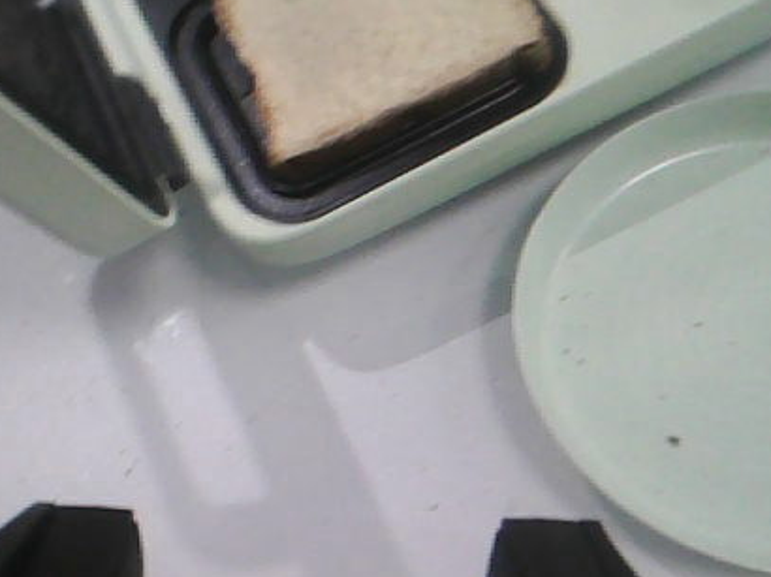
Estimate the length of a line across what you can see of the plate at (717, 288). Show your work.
Real span ≈ 17.4 cm
Edges: (716, 98), (716, 557)
Span in pixels = 557 - 98 = 459 px
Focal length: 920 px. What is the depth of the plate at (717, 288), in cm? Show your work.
Depth = focal length * real span / span in pixels = 920 * 17.4 / 459 = 34.9 cm
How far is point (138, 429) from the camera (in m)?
0.39
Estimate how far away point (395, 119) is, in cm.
31.3
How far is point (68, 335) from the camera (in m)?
0.41
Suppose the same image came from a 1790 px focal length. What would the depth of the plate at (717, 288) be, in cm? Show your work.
Depth = focal length * real span / span in pixels = 1790 * 17.4 / 459 = 67.9 cm
